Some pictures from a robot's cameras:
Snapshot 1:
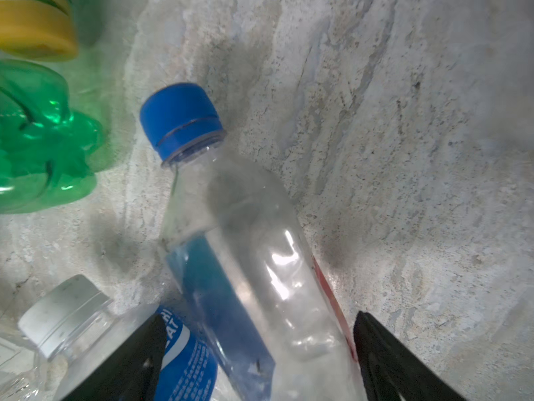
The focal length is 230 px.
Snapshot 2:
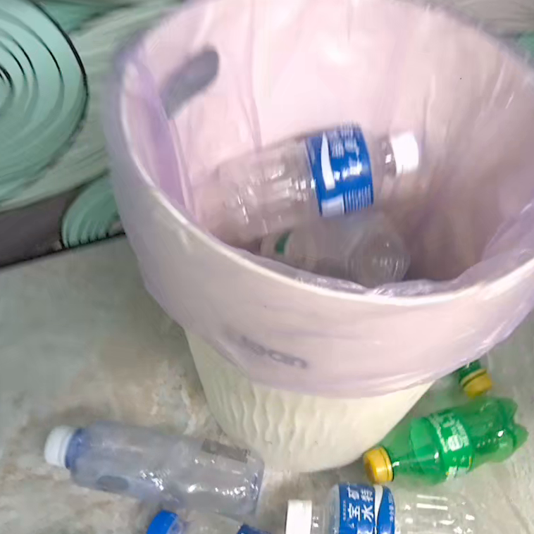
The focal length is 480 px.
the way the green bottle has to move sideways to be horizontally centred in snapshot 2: left.
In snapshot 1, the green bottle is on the left.
